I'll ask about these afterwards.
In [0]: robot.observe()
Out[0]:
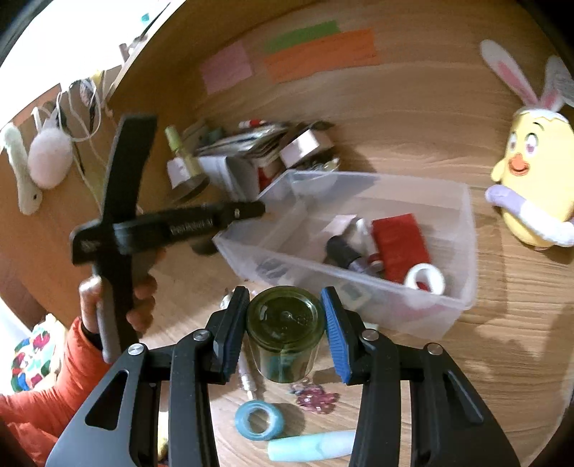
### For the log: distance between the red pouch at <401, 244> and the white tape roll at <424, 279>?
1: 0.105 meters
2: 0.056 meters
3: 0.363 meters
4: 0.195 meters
2: 0.056 meters

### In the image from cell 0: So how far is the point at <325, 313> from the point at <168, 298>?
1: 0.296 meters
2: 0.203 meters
1: 0.296 meters

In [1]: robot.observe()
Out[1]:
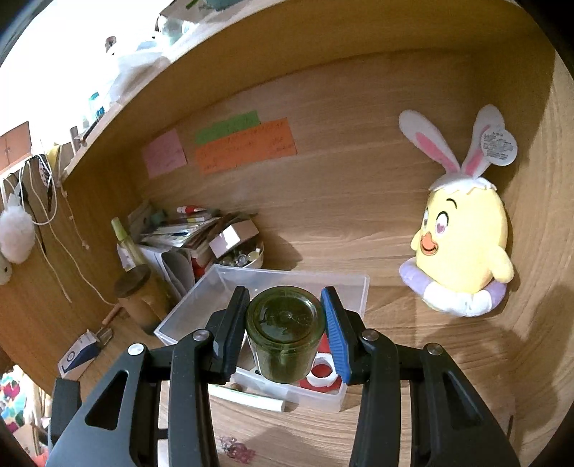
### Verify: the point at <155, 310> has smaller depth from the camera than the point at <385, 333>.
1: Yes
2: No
2: No

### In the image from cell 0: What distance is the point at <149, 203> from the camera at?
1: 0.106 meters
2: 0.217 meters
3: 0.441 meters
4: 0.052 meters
3: 0.441 meters

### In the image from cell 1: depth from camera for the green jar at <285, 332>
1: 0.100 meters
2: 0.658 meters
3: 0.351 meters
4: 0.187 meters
1: 0.100 meters

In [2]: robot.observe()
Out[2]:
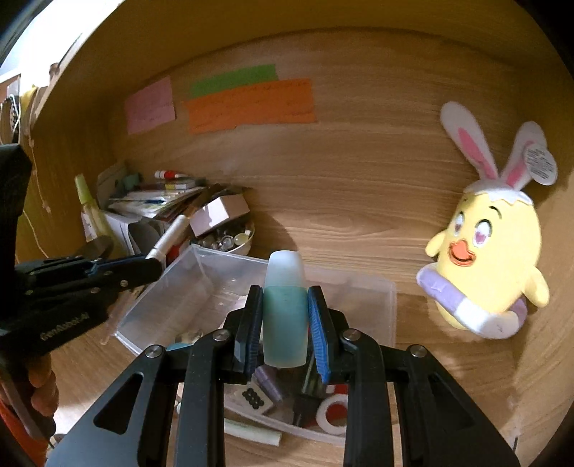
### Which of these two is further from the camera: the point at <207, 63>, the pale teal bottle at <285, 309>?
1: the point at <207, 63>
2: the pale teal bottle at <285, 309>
1: the point at <207, 63>

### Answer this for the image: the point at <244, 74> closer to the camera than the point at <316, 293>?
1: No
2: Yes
1: No

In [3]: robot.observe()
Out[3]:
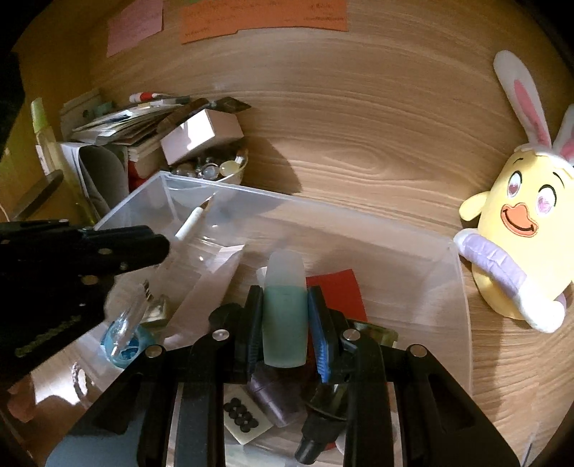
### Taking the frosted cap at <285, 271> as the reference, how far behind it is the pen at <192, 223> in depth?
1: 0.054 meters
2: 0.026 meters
2: 0.026 meters

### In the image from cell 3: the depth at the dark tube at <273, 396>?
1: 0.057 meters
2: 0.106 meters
2: 0.106 meters

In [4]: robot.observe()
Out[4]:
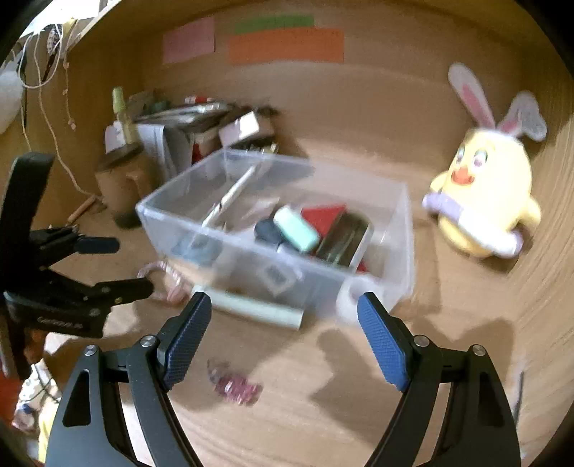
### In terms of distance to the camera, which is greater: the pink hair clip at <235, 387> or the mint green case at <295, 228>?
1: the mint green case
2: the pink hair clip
1: the mint green case

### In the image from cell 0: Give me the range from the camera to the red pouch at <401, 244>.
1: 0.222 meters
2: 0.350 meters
1: 0.222 meters

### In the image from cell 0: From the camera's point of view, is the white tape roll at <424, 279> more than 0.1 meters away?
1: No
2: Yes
2: Yes

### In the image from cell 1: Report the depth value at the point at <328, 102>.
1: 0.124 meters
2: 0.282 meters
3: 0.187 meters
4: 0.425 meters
2: 0.282 meters

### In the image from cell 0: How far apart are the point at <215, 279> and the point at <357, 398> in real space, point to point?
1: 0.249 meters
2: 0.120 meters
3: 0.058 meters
1: 0.249 meters

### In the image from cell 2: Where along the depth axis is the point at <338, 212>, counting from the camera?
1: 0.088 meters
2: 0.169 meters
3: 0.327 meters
3: 0.327 meters

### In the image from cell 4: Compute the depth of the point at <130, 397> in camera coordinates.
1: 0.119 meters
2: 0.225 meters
1: 0.119 meters

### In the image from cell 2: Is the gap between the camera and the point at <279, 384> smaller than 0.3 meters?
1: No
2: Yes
2: Yes

